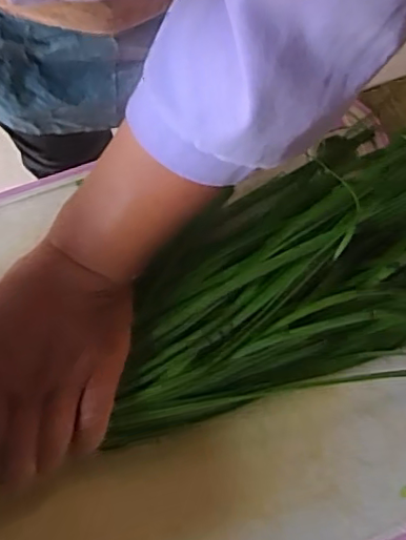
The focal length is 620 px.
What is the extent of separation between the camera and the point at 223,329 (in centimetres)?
35.2

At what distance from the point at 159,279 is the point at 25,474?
12.4 cm

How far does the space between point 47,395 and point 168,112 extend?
6.28 inches

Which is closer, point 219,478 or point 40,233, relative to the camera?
point 219,478

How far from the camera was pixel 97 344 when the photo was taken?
1.122 ft

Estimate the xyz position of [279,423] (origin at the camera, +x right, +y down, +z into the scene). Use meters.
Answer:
(0.044, 0.088, 0.367)

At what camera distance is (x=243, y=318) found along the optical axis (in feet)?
1.157

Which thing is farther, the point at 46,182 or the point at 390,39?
the point at 46,182

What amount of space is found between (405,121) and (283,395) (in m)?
0.200

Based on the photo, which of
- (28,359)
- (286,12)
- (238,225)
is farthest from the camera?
(238,225)

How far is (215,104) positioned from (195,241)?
0.142m

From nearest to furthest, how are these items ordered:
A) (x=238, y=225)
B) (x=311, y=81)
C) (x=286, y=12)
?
(x=286, y=12) < (x=311, y=81) < (x=238, y=225)

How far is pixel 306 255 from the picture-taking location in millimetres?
359

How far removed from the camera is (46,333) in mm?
337

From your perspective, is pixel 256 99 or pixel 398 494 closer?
pixel 256 99

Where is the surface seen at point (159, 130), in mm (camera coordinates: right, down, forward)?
(-20, -64, 284)

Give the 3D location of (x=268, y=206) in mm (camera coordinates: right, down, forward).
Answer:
(41, -40, 386)

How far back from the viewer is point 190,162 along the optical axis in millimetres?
289

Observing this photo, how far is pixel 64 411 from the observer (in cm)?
33.3

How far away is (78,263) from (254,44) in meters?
0.167

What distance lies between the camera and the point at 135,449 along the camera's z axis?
364mm

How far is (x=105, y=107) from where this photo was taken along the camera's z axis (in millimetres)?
587

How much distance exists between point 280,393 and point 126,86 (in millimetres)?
321
